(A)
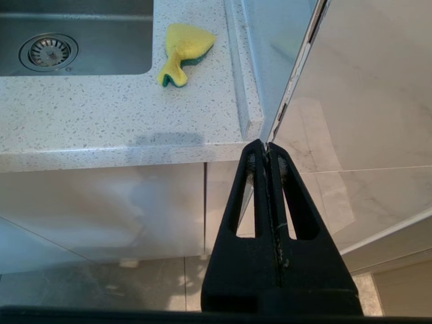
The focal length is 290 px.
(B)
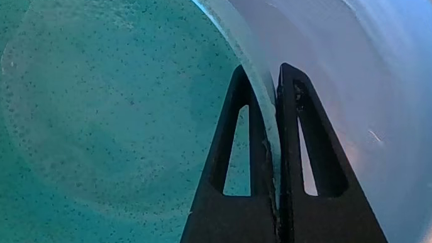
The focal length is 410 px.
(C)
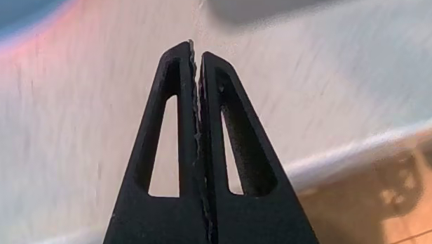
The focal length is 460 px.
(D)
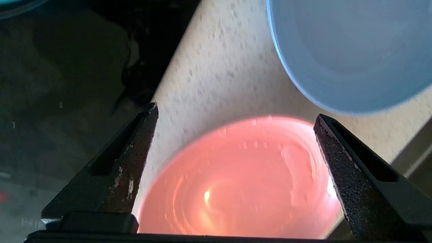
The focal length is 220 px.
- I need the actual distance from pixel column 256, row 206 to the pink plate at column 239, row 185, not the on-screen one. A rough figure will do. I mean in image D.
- ~0.04 metres
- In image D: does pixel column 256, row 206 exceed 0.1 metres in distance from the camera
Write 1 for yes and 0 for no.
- 1
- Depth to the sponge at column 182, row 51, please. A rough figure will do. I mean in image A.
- ~0.34 metres
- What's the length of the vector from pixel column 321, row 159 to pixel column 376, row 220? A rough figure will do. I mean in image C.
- ~0.87 metres
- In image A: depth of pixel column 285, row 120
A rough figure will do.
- ~0.24 metres
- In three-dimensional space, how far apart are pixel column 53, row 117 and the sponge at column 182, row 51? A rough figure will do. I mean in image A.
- ~0.15 metres
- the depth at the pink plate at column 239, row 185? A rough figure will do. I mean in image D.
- ~0.22 metres
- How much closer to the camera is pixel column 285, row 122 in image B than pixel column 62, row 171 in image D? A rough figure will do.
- 0.06 metres
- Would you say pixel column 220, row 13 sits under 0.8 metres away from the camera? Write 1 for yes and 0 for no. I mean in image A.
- 1
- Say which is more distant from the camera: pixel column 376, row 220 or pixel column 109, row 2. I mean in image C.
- pixel column 376, row 220
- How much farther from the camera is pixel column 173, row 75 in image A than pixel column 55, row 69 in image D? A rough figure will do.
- 0.18 metres
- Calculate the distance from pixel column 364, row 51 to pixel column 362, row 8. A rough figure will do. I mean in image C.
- ~0.03 metres
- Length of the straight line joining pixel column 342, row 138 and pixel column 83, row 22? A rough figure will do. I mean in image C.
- ~0.19 metres
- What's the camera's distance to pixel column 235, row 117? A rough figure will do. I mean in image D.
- ~0.18 metres
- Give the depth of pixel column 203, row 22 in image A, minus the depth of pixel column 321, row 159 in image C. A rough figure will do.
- 0.09 metres
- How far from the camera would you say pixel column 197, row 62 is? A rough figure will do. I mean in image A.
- ~0.35 metres
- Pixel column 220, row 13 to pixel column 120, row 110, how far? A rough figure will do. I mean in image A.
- ~0.20 metres
